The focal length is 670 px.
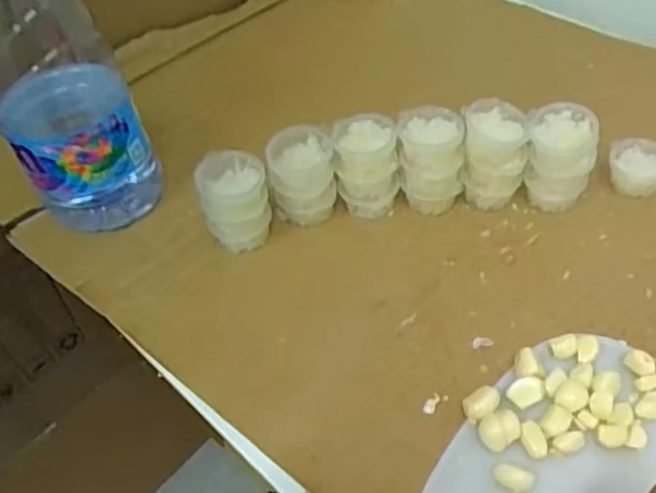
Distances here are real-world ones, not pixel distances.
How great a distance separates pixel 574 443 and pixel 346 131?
293 millimetres

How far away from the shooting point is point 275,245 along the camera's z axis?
565 millimetres

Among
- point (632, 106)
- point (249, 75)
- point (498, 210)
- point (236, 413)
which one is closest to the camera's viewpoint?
point (236, 413)

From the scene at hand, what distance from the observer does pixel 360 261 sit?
0.54 m

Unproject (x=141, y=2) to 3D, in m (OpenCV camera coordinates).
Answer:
(-0.196, -0.258, 0.771)

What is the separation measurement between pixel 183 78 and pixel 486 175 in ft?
1.08

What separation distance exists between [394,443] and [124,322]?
236mm

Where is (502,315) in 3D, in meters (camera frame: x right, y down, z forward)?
(0.129, 0.051, 0.481)

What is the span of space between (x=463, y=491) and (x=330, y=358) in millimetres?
138

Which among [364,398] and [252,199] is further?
[252,199]

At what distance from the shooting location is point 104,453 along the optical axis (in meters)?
1.21

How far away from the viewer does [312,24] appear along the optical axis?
791mm

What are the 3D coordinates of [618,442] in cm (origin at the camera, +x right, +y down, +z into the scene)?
(18.0, 12.1, 38.9)

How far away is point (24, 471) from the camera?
108.5cm

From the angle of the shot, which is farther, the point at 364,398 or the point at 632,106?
the point at 632,106

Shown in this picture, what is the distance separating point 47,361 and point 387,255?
0.63 meters

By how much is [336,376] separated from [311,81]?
36.5 centimetres

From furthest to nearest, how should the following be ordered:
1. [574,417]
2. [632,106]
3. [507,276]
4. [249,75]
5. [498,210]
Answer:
[249,75] → [632,106] → [498,210] → [507,276] → [574,417]

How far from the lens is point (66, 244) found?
1.924ft

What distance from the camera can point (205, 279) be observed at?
0.55 metres

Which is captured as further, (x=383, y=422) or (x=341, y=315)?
(x=341, y=315)

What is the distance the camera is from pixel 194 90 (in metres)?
0.68

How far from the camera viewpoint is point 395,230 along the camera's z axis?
1.830 feet
